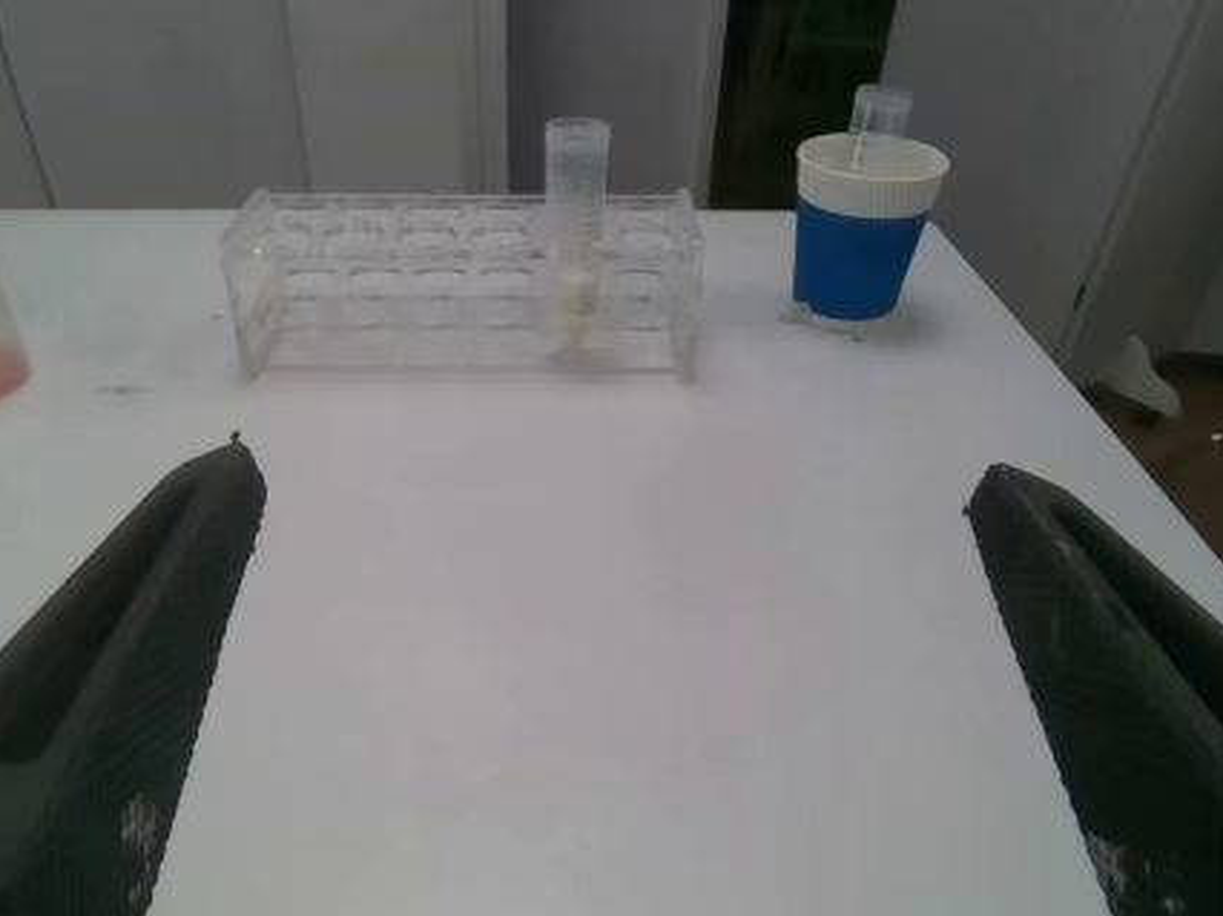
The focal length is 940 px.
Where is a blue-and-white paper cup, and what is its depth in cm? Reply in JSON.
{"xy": [868, 205], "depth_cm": 47.9}
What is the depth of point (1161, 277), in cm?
161.7
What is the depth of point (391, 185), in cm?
123.4
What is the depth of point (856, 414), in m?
0.456
